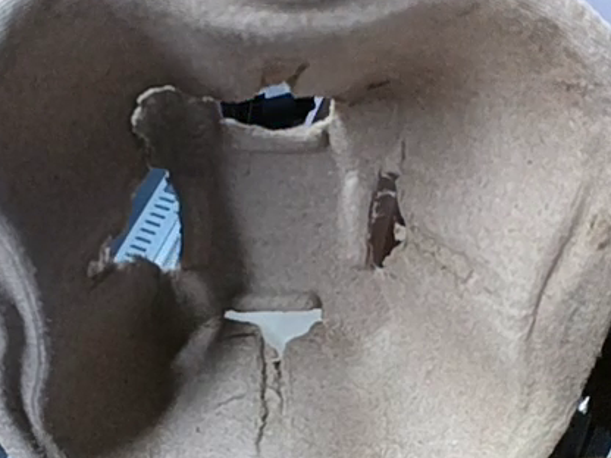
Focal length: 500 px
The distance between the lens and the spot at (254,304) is 10.6 centimeters.
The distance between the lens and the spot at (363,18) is 5.3 centimeters.
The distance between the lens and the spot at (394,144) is 9.2 centimeters.
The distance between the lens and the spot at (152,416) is 8.9 centimeters.
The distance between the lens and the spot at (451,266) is 8.4 centimeters.
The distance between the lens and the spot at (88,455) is 7.6 centimeters.
